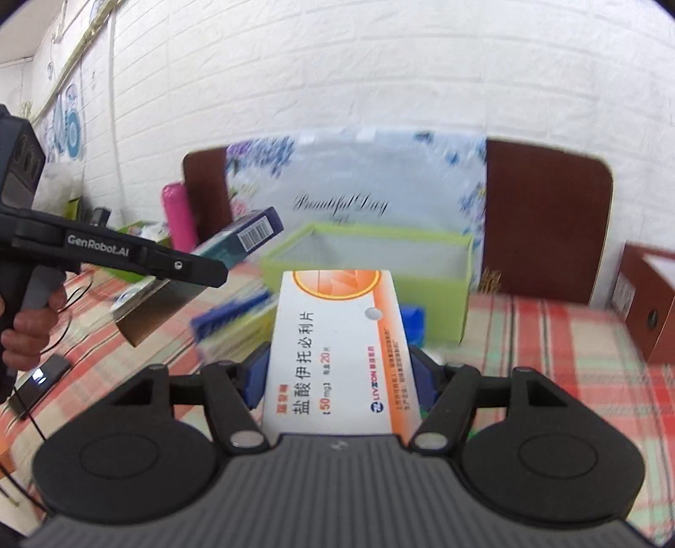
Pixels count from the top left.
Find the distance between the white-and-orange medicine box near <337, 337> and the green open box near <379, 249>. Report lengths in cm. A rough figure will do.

Taking depth into account, the white-and-orange medicine box near <337, 337> and the green open box near <379, 249> are 39 centimetres apart.

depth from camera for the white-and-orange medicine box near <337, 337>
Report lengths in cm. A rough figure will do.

From the lens, the white-and-orange medicine box near <337, 337> is about 13 centimetres away.

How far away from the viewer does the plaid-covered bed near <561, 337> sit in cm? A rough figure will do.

The range from the camera to the plaid-covered bed near <561, 337> is 33 centimetres.

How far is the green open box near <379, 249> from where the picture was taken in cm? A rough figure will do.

The range from the camera to the green open box near <379, 249> is 51 centimetres.

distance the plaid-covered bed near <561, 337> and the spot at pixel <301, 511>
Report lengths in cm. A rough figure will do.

Going straight from the plaid-covered bed near <561, 337> to the spot at pixel <301, 511> covers 42 centimetres.

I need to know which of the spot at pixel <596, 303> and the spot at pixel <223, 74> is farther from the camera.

Comparing the spot at pixel <596, 303> with the spot at pixel <223, 74>, the object at greater depth is the spot at pixel <223, 74>.

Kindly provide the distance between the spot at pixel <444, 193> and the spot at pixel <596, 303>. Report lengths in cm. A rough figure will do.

Straight-line distance, the spot at pixel <444, 193> to the spot at pixel <596, 303>: 33 centimetres.

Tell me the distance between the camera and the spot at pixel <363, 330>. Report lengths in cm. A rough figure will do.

The spot at pixel <363, 330> has a depth from the camera of 14 centimetres.

